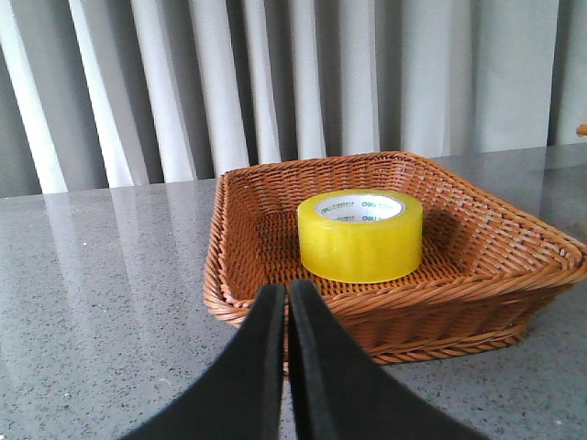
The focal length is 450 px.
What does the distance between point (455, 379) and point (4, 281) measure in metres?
0.42

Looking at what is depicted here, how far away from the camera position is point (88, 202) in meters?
0.68

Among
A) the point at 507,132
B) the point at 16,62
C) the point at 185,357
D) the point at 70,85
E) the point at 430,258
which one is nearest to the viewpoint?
the point at 185,357

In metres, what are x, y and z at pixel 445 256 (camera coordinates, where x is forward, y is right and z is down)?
(0.404, 0.135, 0.051)

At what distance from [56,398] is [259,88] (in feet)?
1.75

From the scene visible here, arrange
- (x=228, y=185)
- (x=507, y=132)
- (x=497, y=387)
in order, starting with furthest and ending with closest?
(x=507, y=132), (x=228, y=185), (x=497, y=387)

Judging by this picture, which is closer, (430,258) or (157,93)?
(430,258)

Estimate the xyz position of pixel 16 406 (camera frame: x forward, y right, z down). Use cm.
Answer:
(28.0, -17.2, 12.8)

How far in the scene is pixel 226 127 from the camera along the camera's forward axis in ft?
2.41

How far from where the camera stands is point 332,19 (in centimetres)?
70.5

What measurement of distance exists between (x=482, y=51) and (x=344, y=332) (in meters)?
0.76

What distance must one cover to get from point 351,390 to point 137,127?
0.74 m

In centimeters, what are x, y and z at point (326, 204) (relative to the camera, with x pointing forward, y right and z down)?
(42.5, 3.0, 0.5)

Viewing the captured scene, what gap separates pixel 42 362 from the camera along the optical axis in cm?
32.0

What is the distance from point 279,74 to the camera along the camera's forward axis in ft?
2.38

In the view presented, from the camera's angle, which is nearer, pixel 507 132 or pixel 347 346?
pixel 347 346

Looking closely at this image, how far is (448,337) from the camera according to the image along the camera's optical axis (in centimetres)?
28.8

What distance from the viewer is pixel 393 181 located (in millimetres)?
550

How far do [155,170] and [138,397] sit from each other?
547 mm

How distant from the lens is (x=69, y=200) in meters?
0.70

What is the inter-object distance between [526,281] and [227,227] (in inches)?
8.58

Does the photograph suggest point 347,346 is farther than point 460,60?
No

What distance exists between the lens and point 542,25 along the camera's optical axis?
2.330 ft
